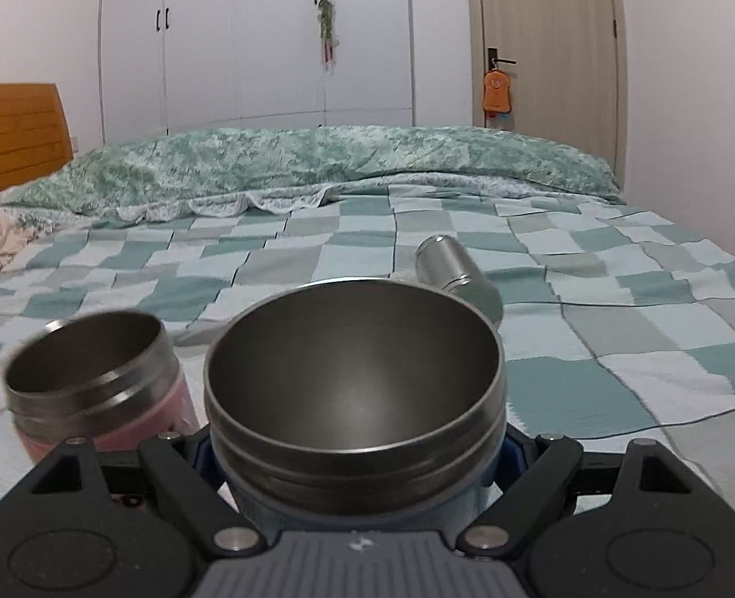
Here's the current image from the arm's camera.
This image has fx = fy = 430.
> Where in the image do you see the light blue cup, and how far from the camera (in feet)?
(356, 384), 0.5 ft
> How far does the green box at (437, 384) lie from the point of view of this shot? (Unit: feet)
no green box visible
